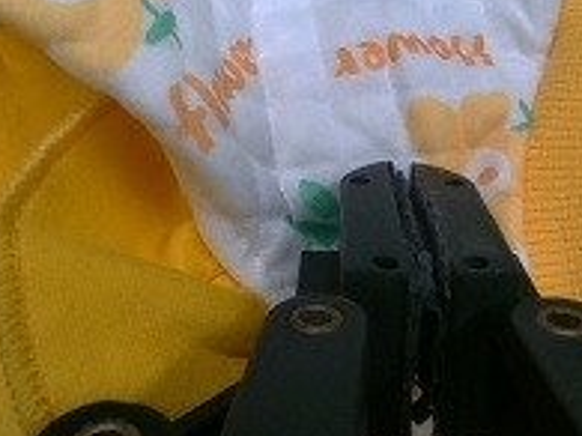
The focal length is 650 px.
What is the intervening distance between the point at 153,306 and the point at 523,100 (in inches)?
2.56

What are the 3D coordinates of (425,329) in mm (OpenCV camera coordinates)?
(17, 14, 81)

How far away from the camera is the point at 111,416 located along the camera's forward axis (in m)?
0.064

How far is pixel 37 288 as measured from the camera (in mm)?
93

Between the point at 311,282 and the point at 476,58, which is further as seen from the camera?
the point at 476,58

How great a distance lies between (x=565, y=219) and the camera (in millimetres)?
96

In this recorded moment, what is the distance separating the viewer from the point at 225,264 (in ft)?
0.326

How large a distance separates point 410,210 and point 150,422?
0.159 feet

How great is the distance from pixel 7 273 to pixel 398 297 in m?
0.054

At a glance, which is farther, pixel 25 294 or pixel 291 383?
pixel 25 294

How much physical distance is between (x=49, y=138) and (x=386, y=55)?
0.053 meters

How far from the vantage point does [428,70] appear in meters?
0.102

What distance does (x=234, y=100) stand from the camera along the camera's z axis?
0.098 metres

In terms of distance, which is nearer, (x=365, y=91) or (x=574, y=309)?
(x=574, y=309)

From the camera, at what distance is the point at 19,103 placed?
0.103 metres

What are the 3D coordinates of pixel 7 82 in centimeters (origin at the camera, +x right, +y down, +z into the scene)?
(-4.4, -2.1, 10.3)

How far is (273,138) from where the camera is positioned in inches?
3.93

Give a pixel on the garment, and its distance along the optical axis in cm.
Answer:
(341,22), 10.9 cm
